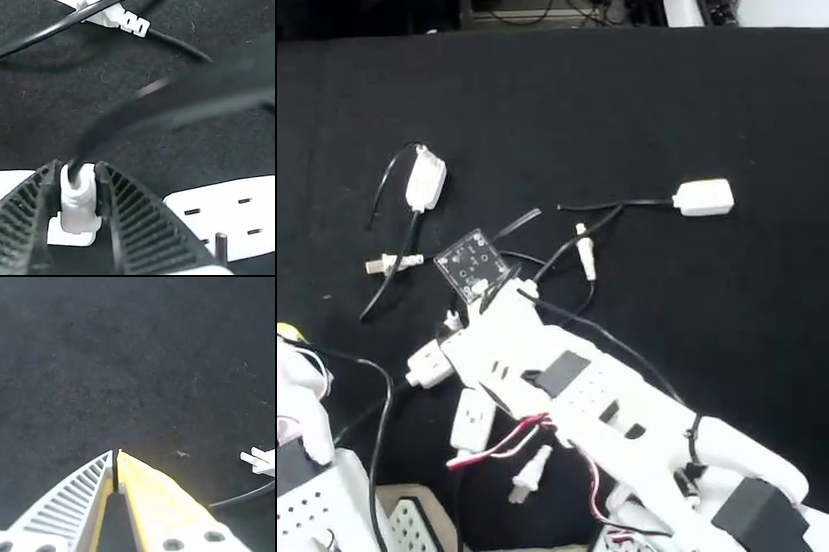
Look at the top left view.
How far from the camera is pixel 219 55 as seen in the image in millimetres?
183

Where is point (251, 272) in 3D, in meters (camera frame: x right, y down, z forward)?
(0.047, 0.056, 0.155)

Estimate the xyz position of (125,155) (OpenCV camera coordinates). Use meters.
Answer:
(-0.006, 0.009, 0.169)

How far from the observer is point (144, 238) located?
95mm

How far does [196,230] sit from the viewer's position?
0.140 metres

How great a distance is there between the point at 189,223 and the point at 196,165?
0.034 metres

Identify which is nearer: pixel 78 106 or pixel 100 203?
pixel 100 203

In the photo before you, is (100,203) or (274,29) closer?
(100,203)

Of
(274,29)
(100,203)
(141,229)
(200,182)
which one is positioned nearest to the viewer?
(141,229)

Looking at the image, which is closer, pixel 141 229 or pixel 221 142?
pixel 141 229

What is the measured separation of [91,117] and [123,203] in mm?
74

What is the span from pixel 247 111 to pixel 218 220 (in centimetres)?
5.9

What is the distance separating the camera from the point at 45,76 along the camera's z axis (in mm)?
181

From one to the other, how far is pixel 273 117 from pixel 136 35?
79 mm

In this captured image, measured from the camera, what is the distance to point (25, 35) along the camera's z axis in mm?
188

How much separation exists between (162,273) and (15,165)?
0.354 feet

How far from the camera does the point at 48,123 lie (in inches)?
6.84

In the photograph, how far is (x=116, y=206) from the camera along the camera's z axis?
109 mm

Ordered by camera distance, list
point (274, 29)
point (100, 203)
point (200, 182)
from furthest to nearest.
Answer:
point (274, 29)
point (200, 182)
point (100, 203)

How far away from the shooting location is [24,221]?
97mm

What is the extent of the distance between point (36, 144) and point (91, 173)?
60mm

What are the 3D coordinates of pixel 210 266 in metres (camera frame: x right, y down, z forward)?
(0.017, 0.030, 0.085)

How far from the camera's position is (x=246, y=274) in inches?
6.10
